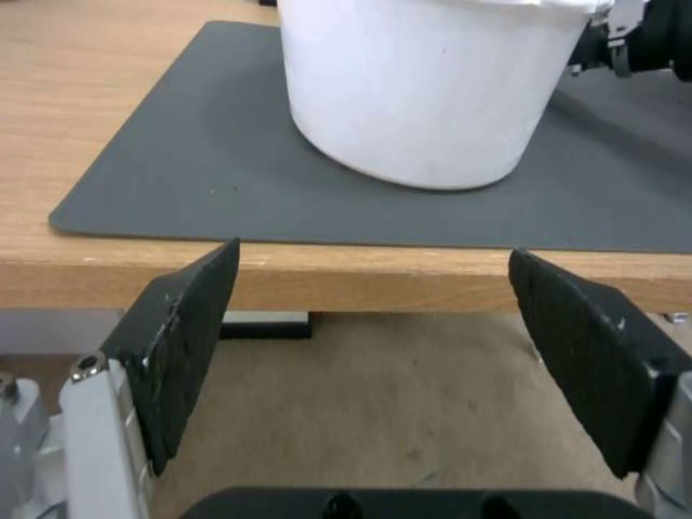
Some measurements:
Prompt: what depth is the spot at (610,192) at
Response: ~27.5 cm

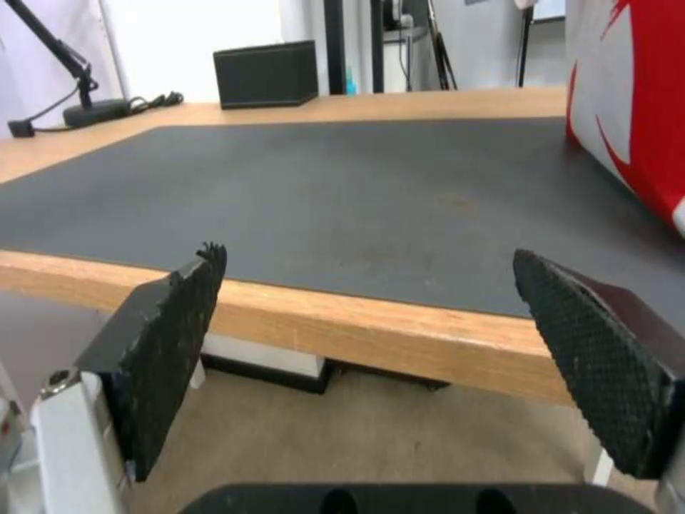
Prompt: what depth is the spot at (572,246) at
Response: ~25.0 cm

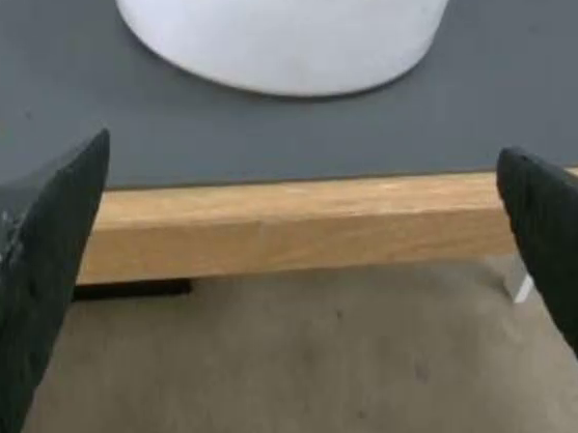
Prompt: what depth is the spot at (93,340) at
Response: ~107.8 cm

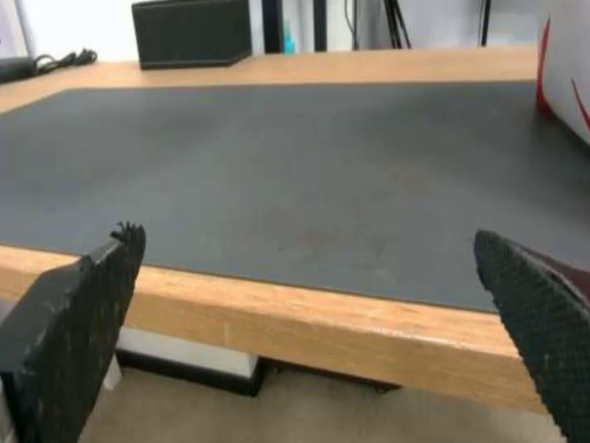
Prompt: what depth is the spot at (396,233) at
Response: ~26.5 cm

